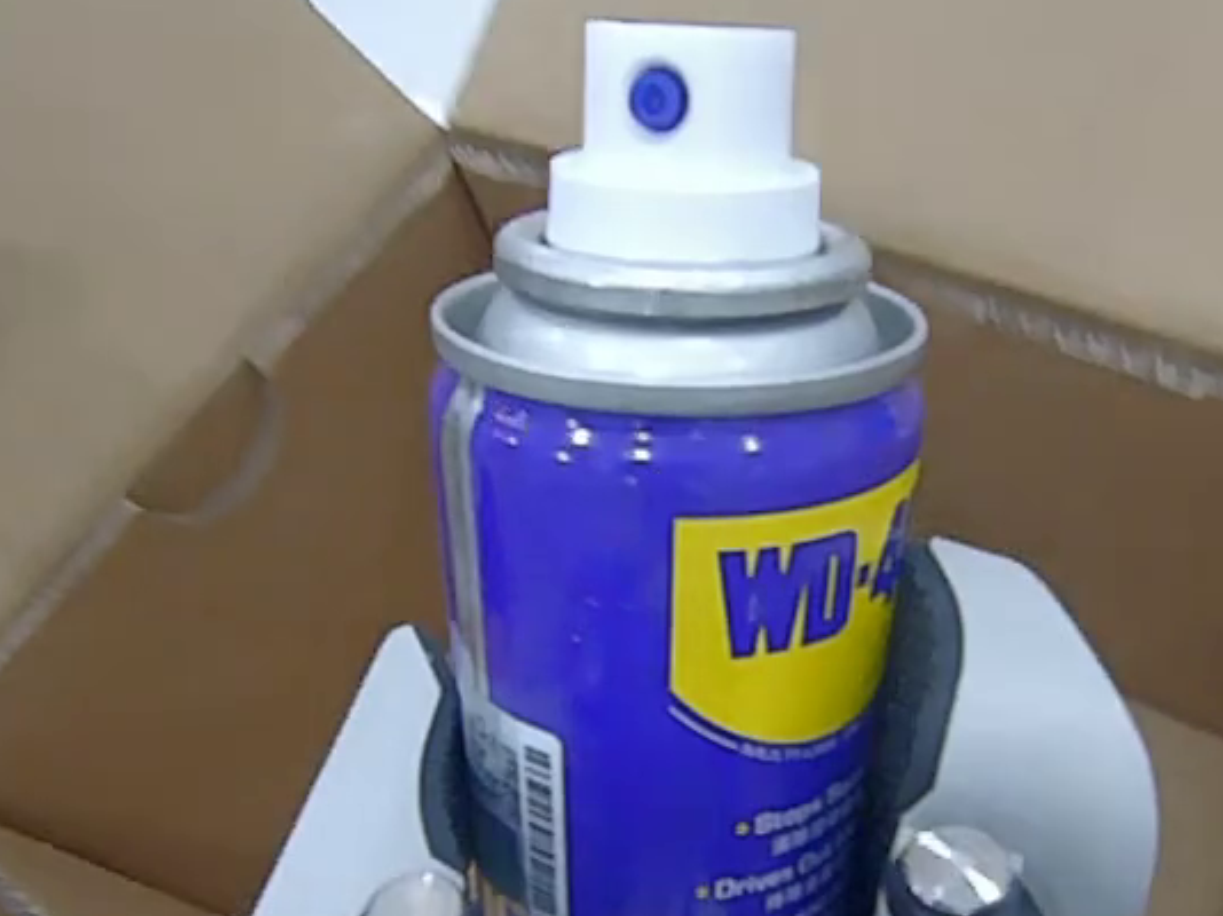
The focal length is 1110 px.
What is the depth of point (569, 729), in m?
0.094
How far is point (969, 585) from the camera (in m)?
0.101
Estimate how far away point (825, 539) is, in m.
0.090
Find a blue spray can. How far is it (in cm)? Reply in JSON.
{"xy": [672, 395], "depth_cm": 8.0}
